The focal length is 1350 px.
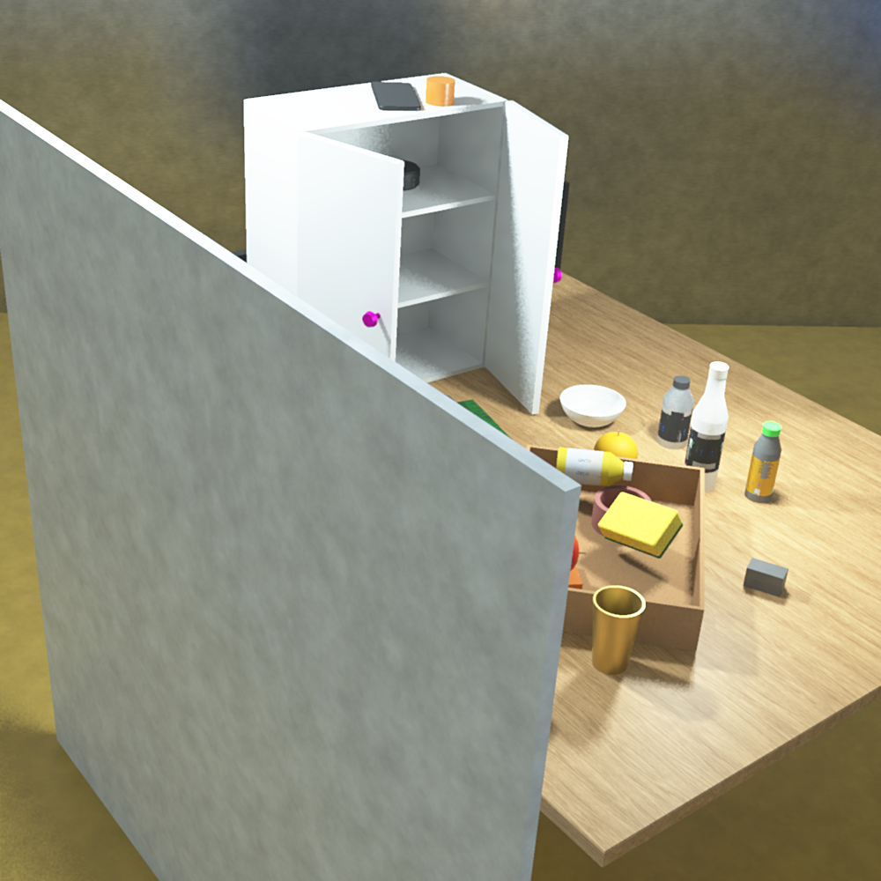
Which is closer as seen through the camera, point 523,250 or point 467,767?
point 467,767

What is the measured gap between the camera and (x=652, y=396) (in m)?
2.642

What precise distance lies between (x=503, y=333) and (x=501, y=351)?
0.040 metres

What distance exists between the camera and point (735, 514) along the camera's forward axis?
228.6 centimetres

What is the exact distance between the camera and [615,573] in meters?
2.107

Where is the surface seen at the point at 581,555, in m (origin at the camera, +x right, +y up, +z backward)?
(0.225, -0.183, -2.144)

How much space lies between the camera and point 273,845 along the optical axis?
2.047 meters

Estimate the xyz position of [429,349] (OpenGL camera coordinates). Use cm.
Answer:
(-2.2, 18.5, -273.7)

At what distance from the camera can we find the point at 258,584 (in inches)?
72.21

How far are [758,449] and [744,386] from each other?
44.3 cm

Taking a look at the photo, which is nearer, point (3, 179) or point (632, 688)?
point (632, 688)

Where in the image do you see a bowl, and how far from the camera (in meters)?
(592, 404), 2.573 meters

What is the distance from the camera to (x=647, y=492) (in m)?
2.293

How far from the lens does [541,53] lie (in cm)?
434.6

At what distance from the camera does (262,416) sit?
1.689 metres

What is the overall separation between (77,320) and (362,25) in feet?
8.025

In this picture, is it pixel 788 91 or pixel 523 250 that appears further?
pixel 788 91

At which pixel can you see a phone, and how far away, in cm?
[395, 96], 238.7 cm

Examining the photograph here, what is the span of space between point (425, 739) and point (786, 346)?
349.2 centimetres
